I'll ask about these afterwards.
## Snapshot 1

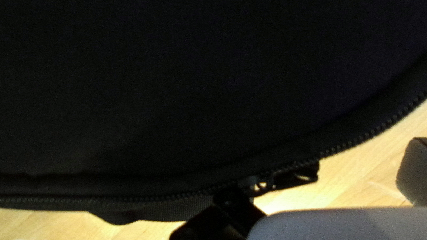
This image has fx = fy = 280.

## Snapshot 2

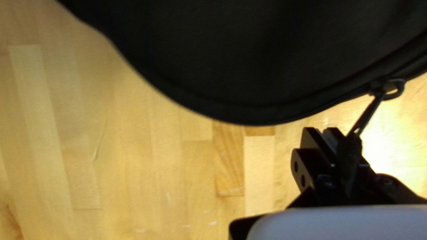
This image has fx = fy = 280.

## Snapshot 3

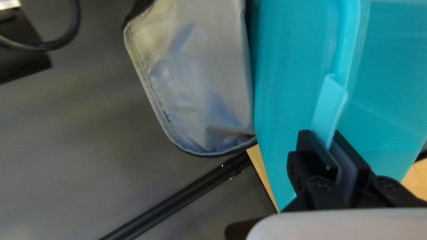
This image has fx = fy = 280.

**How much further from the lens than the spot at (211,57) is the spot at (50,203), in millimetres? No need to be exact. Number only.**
276

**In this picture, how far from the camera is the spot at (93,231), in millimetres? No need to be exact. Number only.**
614

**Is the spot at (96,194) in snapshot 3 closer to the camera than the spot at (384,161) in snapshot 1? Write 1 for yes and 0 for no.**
0

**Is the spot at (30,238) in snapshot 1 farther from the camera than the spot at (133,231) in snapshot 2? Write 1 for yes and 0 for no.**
0

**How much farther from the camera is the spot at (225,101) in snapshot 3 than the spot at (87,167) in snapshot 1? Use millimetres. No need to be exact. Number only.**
235

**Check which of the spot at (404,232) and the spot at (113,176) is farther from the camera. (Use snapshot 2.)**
spot at (113,176)

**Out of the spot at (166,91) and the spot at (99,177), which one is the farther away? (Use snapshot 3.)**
spot at (99,177)

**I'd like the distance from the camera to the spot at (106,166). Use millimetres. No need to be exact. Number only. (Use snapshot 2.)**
265

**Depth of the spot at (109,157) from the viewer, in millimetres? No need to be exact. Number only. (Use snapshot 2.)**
263

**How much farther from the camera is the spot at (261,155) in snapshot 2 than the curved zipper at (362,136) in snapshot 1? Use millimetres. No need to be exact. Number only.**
172

